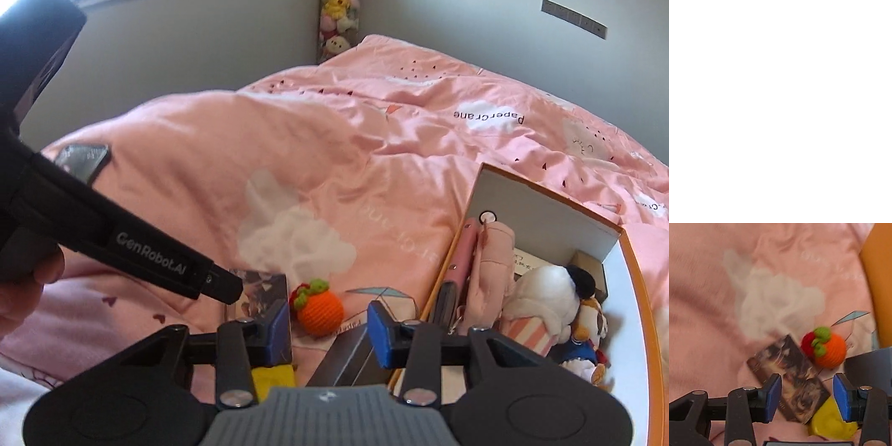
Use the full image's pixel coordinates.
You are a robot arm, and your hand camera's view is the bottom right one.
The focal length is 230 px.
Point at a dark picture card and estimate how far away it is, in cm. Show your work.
Pixel: (790, 375)
Opposite edges: (766, 347), (815, 413)
Span in the image = sqrt((815 - 766)^2 + (413 - 347)^2) = 82 px
Actual span: about 8.6 cm
Distance = focal length * actual span / span in the image = 230 * 8.6 / 82 = 24.1 cm
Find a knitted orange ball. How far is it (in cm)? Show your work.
Pixel: (828, 350)
Opposite edges: (810, 332), (841, 363)
Span in the image = sqrt((841 - 810)^2 + (363 - 332)^2) = 44 px
Actual span: about 5.2 cm
Distance = focal length * actual span / span in the image = 230 * 5.2 / 44 = 27.2 cm
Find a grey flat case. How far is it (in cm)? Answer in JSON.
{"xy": [874, 366], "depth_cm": 24.0}
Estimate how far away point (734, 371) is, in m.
0.203
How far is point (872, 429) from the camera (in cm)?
6.9
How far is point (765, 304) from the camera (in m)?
0.277
